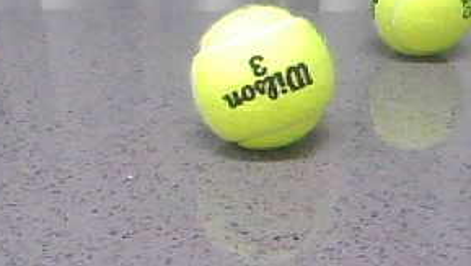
Prompt: Tell me the width of the tennis ball near (261, 67) in the real world. Use cm. Round it.
Response: ~7 cm

Prompt: The tennis ball near (261, 67) — depth? Use cm. Round it.
Response: ~36 cm

